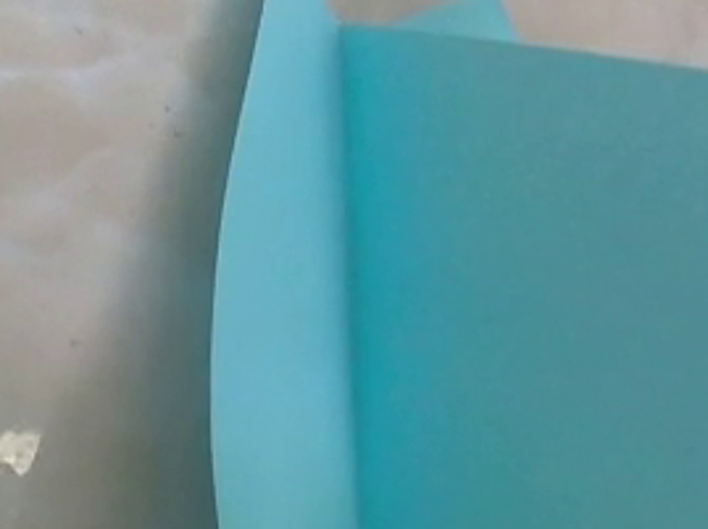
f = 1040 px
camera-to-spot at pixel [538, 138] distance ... 10.0 cm
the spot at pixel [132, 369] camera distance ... 9.6 cm
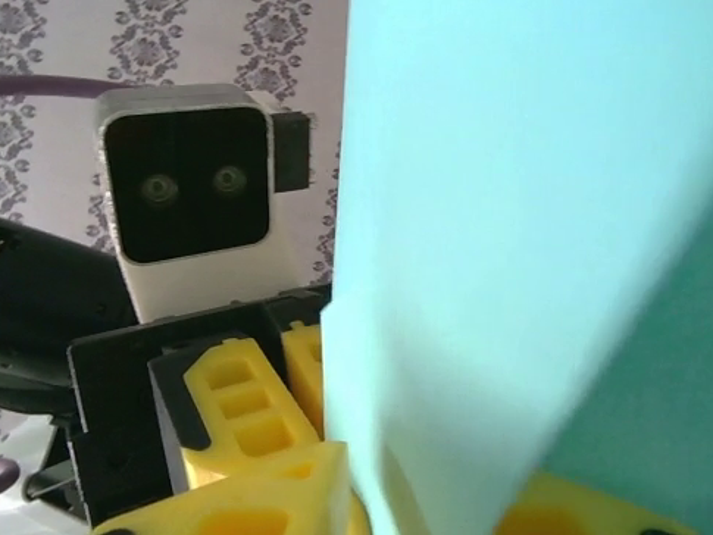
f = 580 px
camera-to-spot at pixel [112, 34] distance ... 58.9 cm
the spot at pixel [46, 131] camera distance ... 58.5 cm
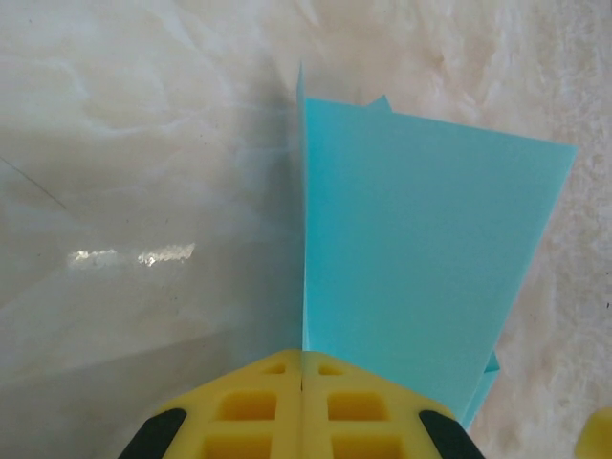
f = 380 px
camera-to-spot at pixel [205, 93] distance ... 10.6 cm
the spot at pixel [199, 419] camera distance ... 6.1 cm
